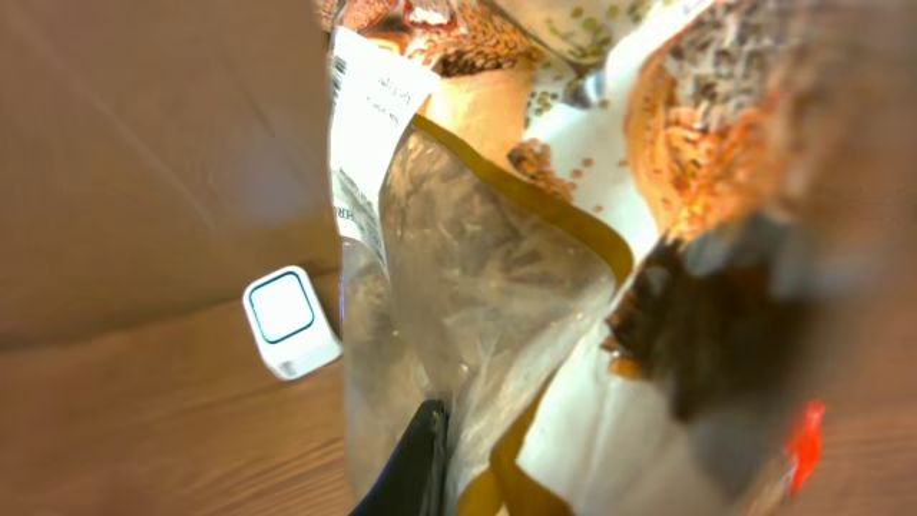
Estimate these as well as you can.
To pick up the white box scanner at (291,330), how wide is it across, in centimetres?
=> 9.2 centimetres.
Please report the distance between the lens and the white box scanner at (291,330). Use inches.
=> 23.6 inches.
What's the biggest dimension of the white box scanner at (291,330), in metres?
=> 0.143 metres.
